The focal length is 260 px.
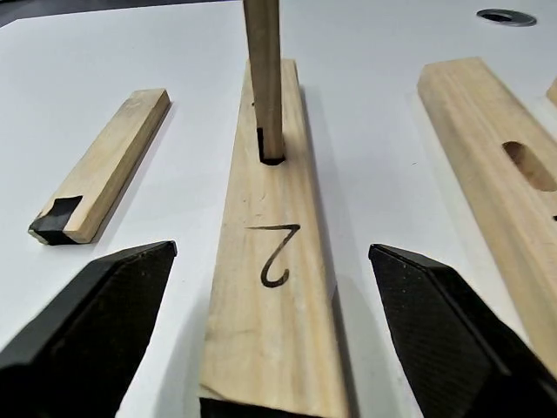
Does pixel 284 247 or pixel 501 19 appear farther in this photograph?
pixel 501 19

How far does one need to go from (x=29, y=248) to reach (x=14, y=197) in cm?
5.1

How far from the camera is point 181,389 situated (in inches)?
3.44

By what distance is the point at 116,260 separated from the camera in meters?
0.07

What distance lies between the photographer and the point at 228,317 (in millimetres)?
86

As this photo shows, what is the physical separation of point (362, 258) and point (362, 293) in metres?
0.02

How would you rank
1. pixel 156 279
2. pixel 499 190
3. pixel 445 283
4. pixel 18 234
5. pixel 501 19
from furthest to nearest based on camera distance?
pixel 501 19 → pixel 18 234 → pixel 499 190 → pixel 156 279 → pixel 445 283

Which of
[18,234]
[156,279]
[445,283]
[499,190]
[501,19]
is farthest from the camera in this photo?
[501,19]

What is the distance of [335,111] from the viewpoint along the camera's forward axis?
185mm

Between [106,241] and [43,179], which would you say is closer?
[106,241]

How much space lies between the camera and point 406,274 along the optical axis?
0.245ft

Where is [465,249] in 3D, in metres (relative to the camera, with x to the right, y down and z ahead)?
(0.080, 0.009, 0.113)

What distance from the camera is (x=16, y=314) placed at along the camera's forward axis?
0.357ft

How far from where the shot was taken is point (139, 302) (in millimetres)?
76

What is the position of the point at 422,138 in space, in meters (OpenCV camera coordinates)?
(0.087, -0.054, 0.160)

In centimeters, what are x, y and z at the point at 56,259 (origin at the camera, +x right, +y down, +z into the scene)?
(-10.5, 1.5, 12.5)

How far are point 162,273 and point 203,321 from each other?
0.03 meters

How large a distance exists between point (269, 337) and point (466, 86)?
0.18 metres

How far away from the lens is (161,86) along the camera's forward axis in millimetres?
231

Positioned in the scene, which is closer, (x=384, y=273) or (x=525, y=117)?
(x=384, y=273)

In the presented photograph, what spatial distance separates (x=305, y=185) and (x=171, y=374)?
0.09 meters

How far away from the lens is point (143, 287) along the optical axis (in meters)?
0.08

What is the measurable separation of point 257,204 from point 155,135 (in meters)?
0.12
